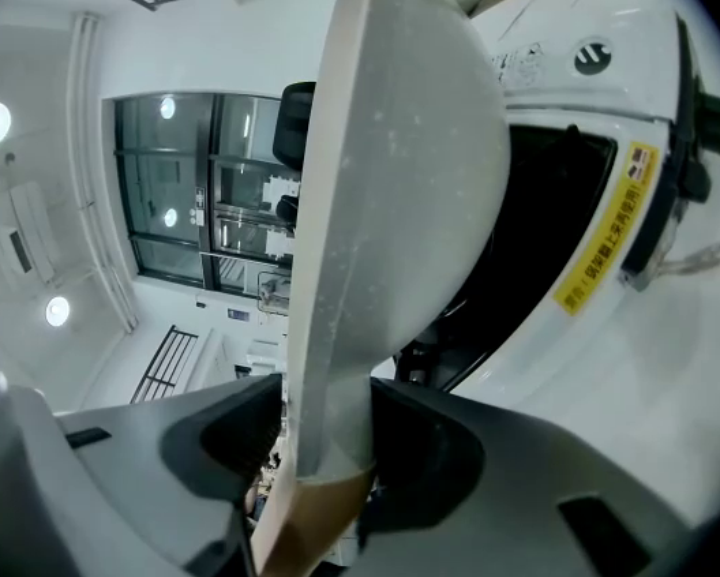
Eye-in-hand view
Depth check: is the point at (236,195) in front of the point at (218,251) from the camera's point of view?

yes

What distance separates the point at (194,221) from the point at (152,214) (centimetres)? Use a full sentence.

The estimated distance from the point at (152,214) to the point at (194,221) is 100 cm.

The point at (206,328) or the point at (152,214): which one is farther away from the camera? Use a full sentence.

Given the point at (206,328) and the point at (152,214), the farther one from the lens is the point at (206,328).

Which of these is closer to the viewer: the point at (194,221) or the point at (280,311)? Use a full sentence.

Looking at the point at (194,221) and the point at (280,311), the camera sits closer to the point at (194,221).

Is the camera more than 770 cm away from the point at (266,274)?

no

